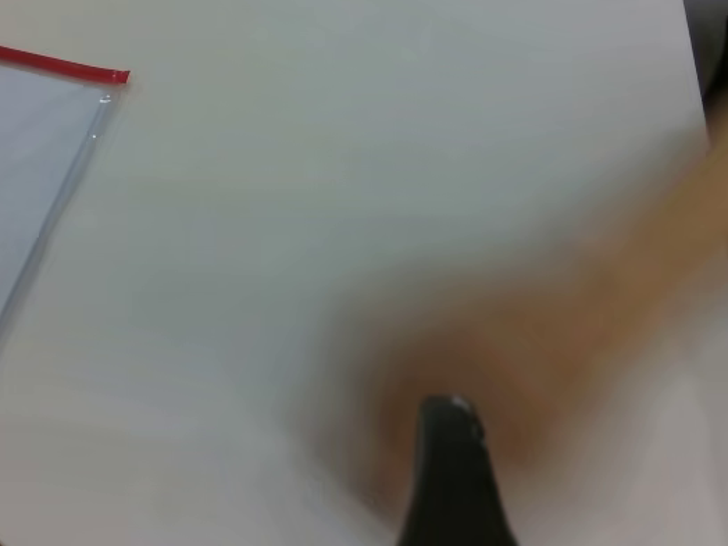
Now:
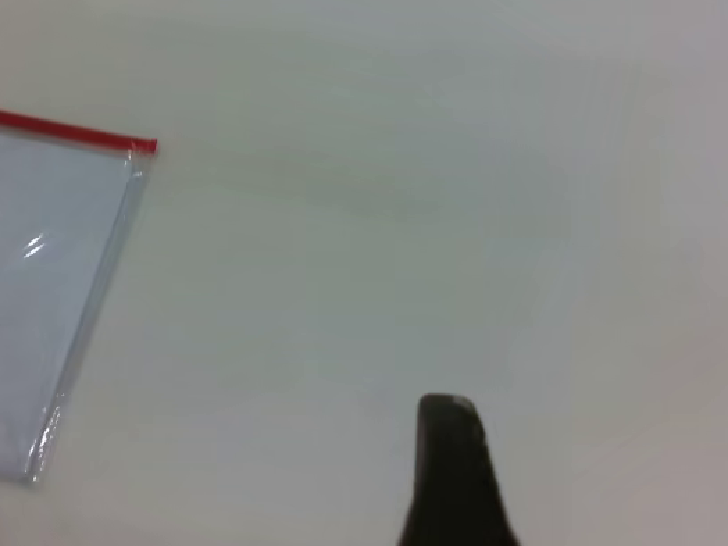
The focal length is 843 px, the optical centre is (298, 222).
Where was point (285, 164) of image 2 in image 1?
[257, 102]
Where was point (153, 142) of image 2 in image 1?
[125, 73]
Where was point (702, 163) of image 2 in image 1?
[658, 121]
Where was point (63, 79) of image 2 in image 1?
[38, 17]
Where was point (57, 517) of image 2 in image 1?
[2, 417]
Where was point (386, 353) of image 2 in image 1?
[354, 274]
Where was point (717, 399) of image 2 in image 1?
[683, 327]
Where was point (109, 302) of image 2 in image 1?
[71, 215]
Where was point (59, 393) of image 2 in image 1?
[13, 298]
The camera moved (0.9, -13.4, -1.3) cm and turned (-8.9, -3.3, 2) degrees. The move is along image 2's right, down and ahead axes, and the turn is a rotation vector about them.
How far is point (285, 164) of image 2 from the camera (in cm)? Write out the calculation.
Same point in image 1: (257, 102)
Lens distortion: small
Without the rotation = (257, 102) rotated by (8.9, 3.3, -2) degrees = (298, -35)
Shift in y = -35 − 164 = -199 px
Pixels from centre = -35 − 222 = -257 px
Depth = (focal length × move down − pixels from centre × move ahead) ÷ shift = (843 × (-13.4) − (-257) × (-1.3)) ÷ (-199) = (-11296.2 − 334.1) ÷ (-199) = -11630.3 ÷ (-199) = 58.4 cm
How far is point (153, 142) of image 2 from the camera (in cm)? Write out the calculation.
Same point in image 1: (125, 73)
Lens distortion: small
Without the rotation = (125, 73) rotated by (8.9, 3.3, -2) degrees = (162, -59)
Shift in y = -59 − 142 = -201 px
Pixels from centre = -59 − 222 = -281 px
Depth = (focal length × move down − pixels from centre × move ahead) ÷ shift = (843 × (-13.4) − (-281) × (-1.3)) ÷ (-201) = (-11296.2 − 365.3) ÷ (-201) = -11661.5 ÷ (-201) = 58.0 cm
